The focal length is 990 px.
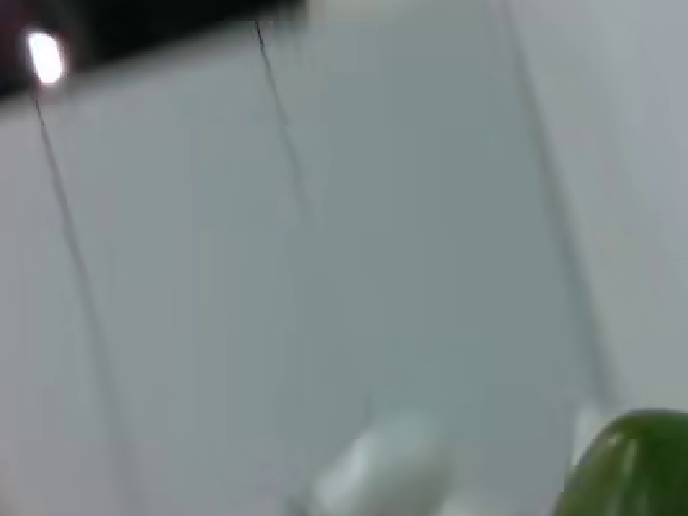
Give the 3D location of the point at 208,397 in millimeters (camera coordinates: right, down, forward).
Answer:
(-205, 211, 1496)

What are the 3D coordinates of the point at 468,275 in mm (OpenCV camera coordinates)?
(187, 26, 1484)

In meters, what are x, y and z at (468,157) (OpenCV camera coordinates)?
(0.189, -0.153, 1.504)

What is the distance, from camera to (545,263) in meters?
1.474

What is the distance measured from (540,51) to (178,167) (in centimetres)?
56.7

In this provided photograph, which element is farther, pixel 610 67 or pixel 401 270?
pixel 401 270

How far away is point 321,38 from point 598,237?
0.539 meters

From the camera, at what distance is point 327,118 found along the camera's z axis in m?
1.529

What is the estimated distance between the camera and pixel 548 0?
1.286 meters

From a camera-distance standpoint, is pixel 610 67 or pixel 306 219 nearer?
pixel 610 67

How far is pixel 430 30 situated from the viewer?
152.5 cm

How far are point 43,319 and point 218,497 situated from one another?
378 mm

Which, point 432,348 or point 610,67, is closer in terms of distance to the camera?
point 610,67

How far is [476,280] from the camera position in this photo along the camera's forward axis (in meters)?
1.482

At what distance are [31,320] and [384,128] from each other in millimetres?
610

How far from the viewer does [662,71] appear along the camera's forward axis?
0.979 metres

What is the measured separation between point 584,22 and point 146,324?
77.5 centimetres

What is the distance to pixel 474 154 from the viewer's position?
1504 mm

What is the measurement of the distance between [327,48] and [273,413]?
564mm

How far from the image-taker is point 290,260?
151.1 cm

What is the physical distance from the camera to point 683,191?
985 mm
